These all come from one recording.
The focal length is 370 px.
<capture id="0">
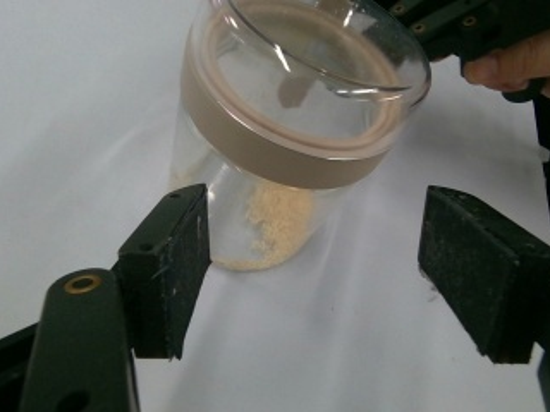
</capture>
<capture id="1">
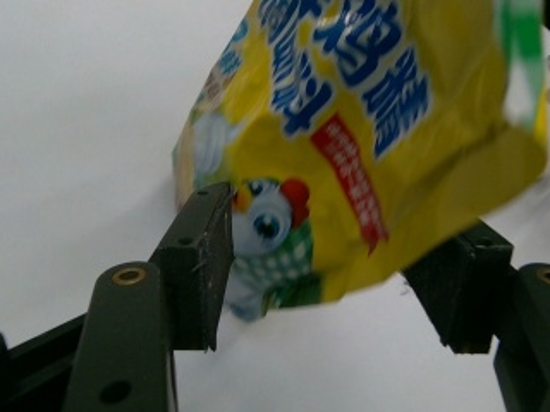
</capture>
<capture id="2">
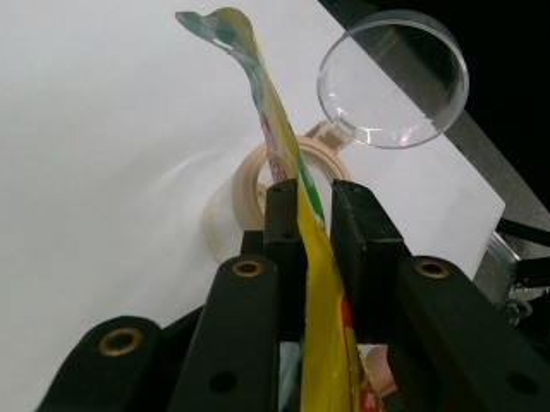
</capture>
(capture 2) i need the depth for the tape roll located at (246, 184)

21 cm

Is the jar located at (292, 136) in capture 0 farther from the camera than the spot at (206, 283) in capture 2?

nope

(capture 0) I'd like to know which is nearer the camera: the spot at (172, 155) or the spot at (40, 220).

the spot at (40, 220)

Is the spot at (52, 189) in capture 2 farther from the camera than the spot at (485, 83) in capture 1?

yep

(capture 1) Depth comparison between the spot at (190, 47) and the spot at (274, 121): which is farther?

the spot at (190, 47)

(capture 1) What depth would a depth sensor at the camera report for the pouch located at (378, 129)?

10 cm

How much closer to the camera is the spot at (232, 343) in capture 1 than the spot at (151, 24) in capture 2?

13 cm

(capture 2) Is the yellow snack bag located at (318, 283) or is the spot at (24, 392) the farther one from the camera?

the spot at (24, 392)

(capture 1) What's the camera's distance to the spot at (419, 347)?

22 cm

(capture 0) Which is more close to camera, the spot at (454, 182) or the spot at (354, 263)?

the spot at (354, 263)

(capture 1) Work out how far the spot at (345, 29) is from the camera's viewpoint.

10 cm

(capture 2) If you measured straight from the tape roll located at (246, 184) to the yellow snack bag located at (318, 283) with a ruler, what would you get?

13 cm

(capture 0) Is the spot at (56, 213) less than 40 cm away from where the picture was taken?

yep

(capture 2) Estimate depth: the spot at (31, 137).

26 cm

